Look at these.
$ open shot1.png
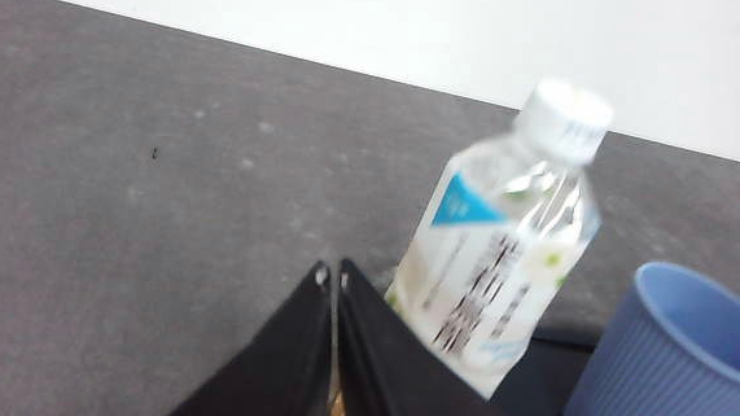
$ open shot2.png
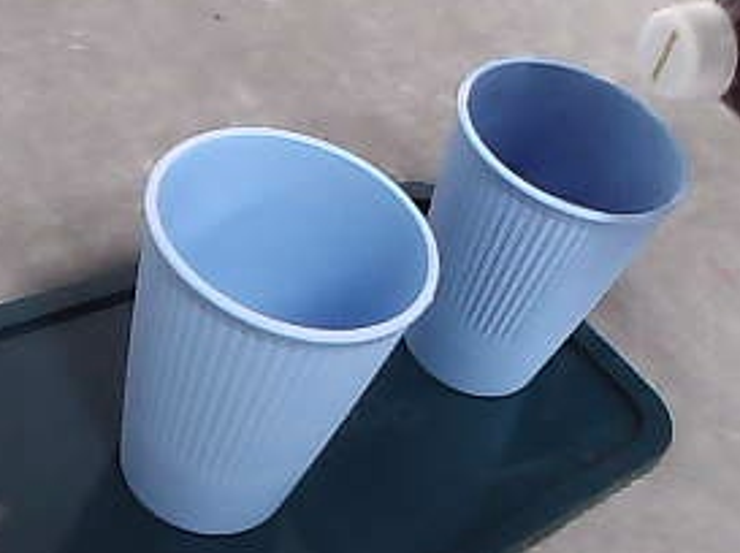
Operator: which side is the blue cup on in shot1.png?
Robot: Right
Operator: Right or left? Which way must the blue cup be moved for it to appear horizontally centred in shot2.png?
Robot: Left
